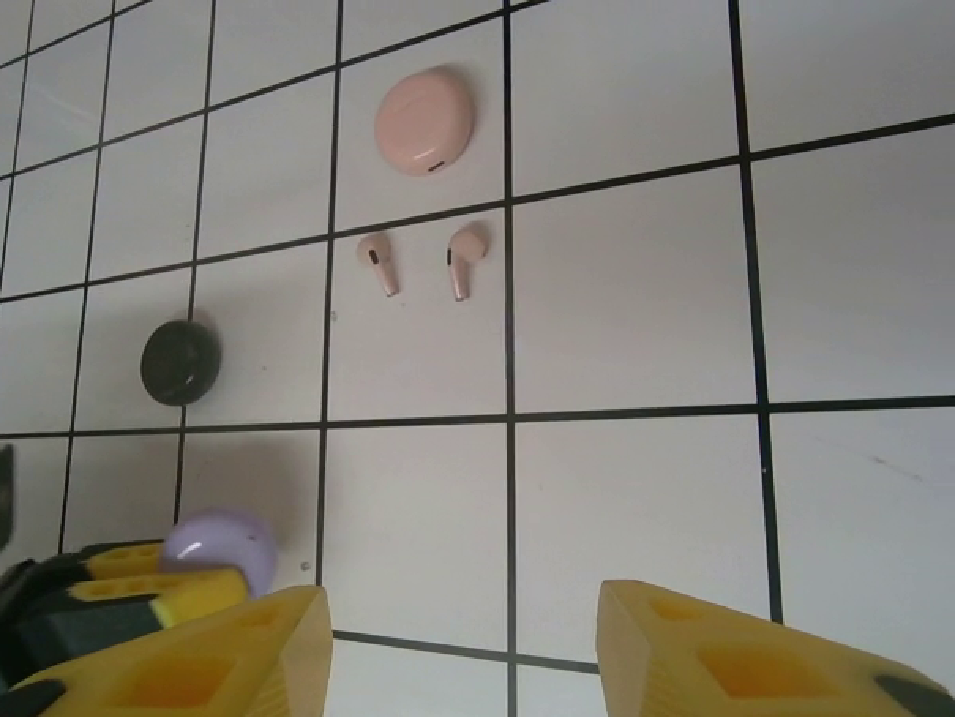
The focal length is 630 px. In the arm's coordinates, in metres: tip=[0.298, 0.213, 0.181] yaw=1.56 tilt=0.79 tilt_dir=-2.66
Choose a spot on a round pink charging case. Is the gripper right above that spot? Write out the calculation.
Round pink charging case: pixel (426, 111)
Going straight down, the gripper lands at: (650, 553)
Offset right in the picture ≈ -0.080 m
Offset up in the picture ≈ 0.204 m
Picture right, in the arm's axes = (cos(yaw), sin(yaw)) = (cos(1.56), sin(1.56)) = (0.011, 1.000)
Picture up, in the arm's axes = (-sin(yaw), cos(yaw)) = (-1.000, 0.011)
Move = offset right × picture right + offset up × picture up = -0.080 × (0.011, 1.000) + 0.204 × (-1.000, 0.011) = (-0.205, -0.078) m
New position = tip + move = (0.298, 0.213) + (-0.205, -0.078) = (0.093, 0.135) m
Length of the move = √((-0.205)² + (-0.078)²) = 0.219 m
Lined up (within 0.02 m)? 0.219 ≥ 0.02, so no
